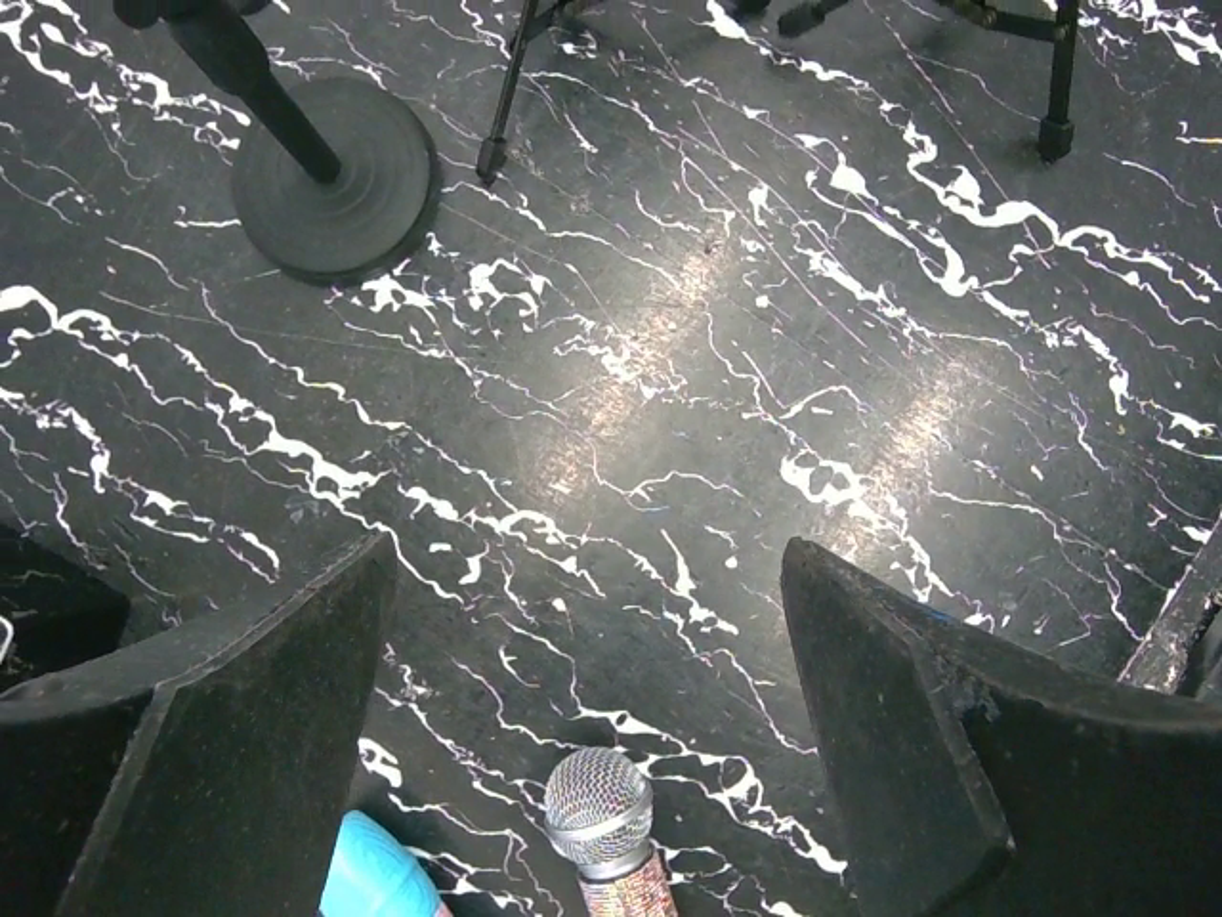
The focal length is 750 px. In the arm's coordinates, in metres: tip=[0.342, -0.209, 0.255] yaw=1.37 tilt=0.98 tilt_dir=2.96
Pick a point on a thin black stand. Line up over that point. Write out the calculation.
Thin black stand: pixel (337, 176)
Where the gripper would land: (604, 547)
Offset right in the picture ≈ -0.139 m
Offset up in the picture ≈ 0.190 m
Picture right, in the arm's axes = (cos(yaw), sin(yaw)) = (cos(1.37), sin(1.37)) = (0.199, 0.980)
Picture up, in the arm's axes = (-sin(yaw), cos(yaw)) = (-0.980, 0.199)
Move = offset right × picture right + offset up × picture up = -0.139 × (0.199, 0.980) + 0.190 × (-0.980, 0.199) = (-0.214, -0.098) m
Goal = tip + move = (0.342, -0.209) + (-0.214, -0.098) = (0.128, -0.307) m
Length of the move = √((-0.214)² + (-0.098)²) = 0.235 m
Lined up to begin with (within 0.02 m)? 0.235 ≥ 0.02, so no
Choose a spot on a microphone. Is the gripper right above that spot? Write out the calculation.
Microphone: pixel (596, 797)
Where the gripper would land: (604, 547)
Offset right in the picture ≈ -0.003 m
Offset up in the picture ≈ -0.112 m
Picture right, in the arm's axes = (cos(yaw), sin(yaw)) = (cos(1.37), sin(1.37)) = (0.199, 0.980)
Picture up, in the arm's axes = (-sin(yaw), cos(yaw)) = (-0.980, 0.199)
Move = offset right × picture right + offset up × picture up = -0.003 × (0.199, 0.980) + (-0.112) × (-0.980, 0.199) = (0.109, -0.025) m
Goal = tip + move = (0.342, -0.209) + (0.109, -0.025) = (0.451, -0.234) m
Length of the move = √(0.109² + (-0.025)²) = 0.112 m
Lined up (within 0.02 m)? 0.112 ≥ 0.02, so no
